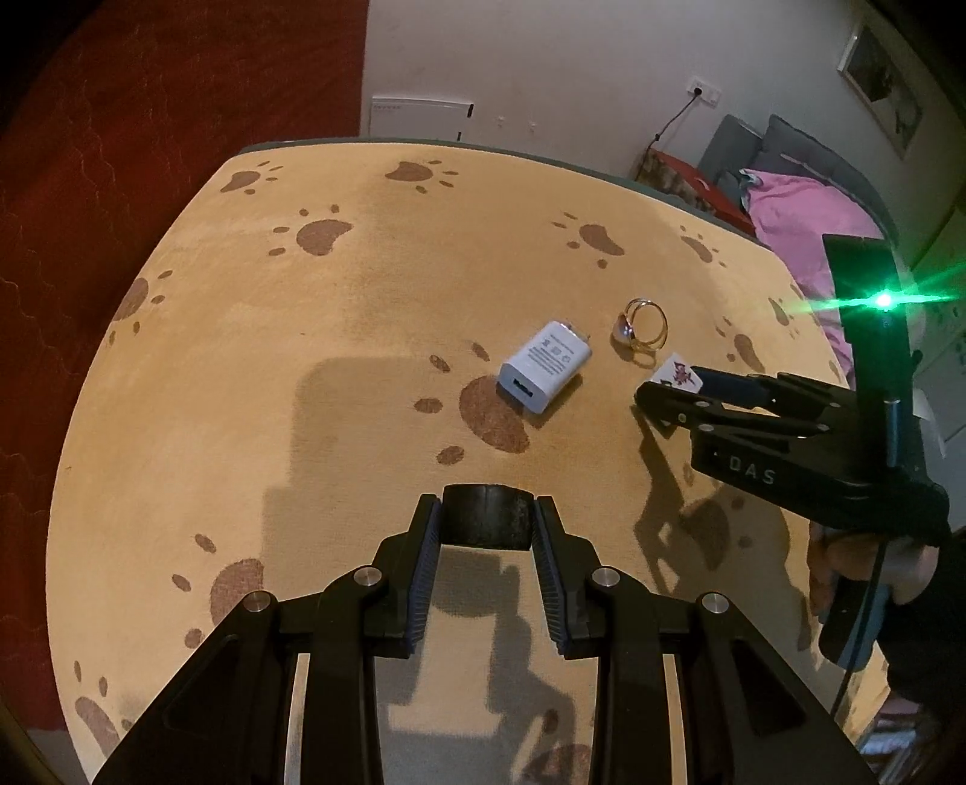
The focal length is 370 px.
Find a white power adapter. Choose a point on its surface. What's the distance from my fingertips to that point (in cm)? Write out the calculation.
Where the fingertips would meet: pixel (482, 508), depth ≈ 13.1 cm
White power adapter: pixel (548, 361), depth ≈ 18.3 cm
Forward = object depth − fingertip depth = 18.3 − 13.1 = 5.2 cm
Right of the fingertips ≈ 3.3 cm
Down from the fingertips ≈ -5.9 cm
Distance = √(forward² + right² + down²) = √(5.2² + 3.3² + (-5.9)²) = 8.5 cm
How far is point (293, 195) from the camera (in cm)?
24.1
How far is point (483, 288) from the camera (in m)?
0.226
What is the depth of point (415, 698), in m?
0.119
